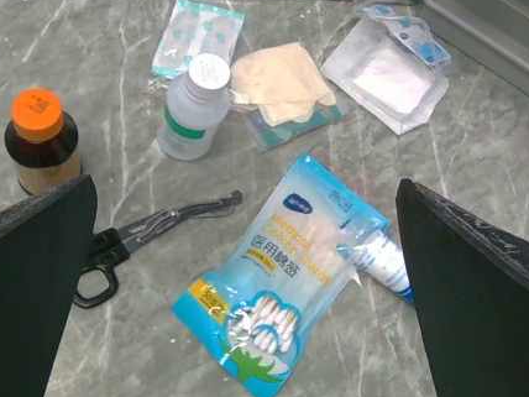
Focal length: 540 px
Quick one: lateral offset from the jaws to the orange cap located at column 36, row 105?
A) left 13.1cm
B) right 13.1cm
A) left 13.1cm
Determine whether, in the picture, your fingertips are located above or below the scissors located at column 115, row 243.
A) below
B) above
B) above
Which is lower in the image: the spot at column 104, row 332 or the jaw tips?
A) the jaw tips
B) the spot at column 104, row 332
B) the spot at column 104, row 332
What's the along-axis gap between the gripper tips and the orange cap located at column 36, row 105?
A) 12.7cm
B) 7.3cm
A) 12.7cm
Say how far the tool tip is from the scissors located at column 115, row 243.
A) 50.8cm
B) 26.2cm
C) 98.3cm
B) 26.2cm
